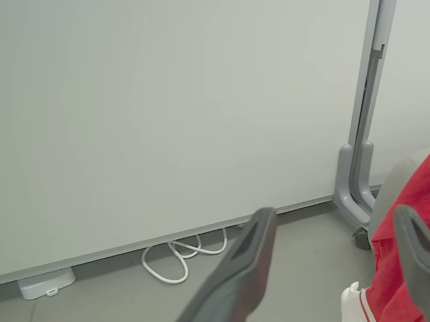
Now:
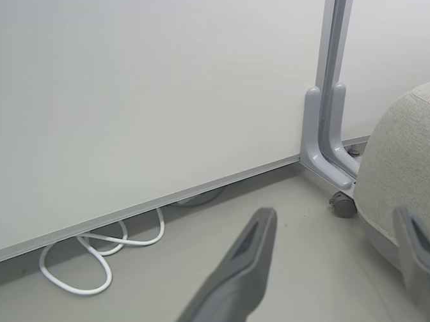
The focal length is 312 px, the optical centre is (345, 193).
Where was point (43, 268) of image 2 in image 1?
[144, 262]
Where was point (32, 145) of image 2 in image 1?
[155, 179]
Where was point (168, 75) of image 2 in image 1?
[242, 137]
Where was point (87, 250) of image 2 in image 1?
[174, 253]
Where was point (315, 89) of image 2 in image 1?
[348, 146]
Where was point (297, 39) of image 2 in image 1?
[335, 111]
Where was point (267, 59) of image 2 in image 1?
[311, 126]
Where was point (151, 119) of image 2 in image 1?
[228, 166]
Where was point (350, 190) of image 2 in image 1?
[368, 226]
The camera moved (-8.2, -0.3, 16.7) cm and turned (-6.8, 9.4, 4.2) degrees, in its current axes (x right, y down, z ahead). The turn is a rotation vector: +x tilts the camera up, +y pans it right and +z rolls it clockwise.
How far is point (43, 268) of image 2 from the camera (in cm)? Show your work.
Match in image 1: (144, 262)
Lens distortion: too large to triangulate
Depth ≈ 49.0 cm
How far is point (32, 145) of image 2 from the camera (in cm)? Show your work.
Match in image 1: (155, 179)
Lens distortion: too large to triangulate
Depth ≈ 38.9 cm
